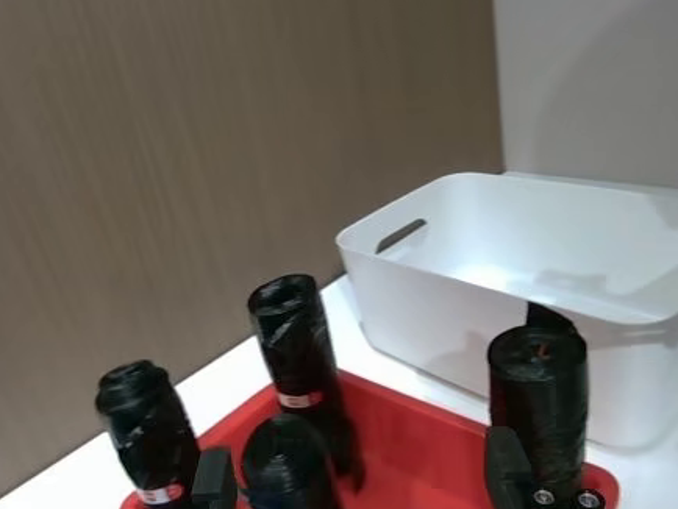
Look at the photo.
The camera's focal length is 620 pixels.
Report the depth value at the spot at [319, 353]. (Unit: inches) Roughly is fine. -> approx. 15 inches
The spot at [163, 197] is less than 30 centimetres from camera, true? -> no
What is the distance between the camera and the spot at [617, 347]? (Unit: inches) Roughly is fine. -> approx. 15 inches
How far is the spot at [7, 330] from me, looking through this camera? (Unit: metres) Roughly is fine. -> approx. 0.48 metres
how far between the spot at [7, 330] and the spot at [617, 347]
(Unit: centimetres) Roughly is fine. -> approx. 45 centimetres
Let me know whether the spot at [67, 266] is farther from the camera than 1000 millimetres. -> no
